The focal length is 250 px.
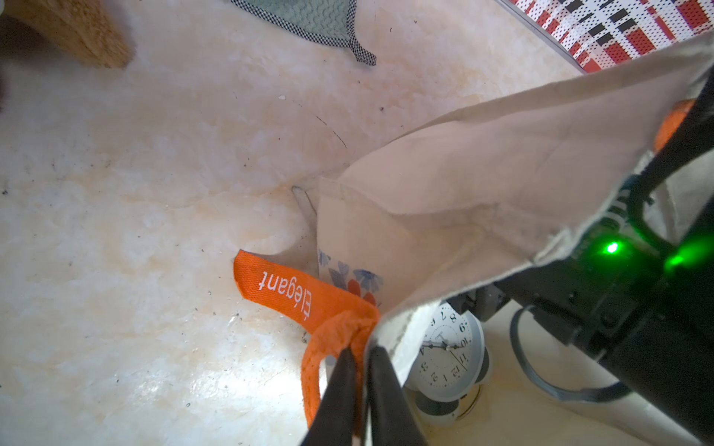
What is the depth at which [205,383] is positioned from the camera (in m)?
0.231

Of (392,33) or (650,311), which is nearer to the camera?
(650,311)

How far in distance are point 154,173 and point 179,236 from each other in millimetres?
58

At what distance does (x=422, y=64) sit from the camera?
1.192 feet

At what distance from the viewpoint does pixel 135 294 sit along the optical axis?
21.5cm

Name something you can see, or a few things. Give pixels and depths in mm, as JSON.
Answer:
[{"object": "white round clock", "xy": [448, 355], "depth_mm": 290}]

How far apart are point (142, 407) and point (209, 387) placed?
0.162ft

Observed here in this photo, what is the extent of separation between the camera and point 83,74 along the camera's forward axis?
212 millimetres

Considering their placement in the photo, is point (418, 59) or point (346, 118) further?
point (418, 59)

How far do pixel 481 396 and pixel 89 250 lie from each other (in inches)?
16.39

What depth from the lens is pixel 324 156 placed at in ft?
0.962

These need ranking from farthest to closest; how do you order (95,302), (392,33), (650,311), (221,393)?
(392,33), (221,393), (95,302), (650,311)

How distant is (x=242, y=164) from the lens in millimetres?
257

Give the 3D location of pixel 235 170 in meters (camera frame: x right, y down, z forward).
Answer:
(-0.127, -0.048, 0.254)

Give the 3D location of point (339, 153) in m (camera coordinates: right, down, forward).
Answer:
(-0.026, -0.075, 0.301)

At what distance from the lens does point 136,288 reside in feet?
0.709

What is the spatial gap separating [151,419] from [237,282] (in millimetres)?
122

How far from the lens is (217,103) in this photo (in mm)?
252
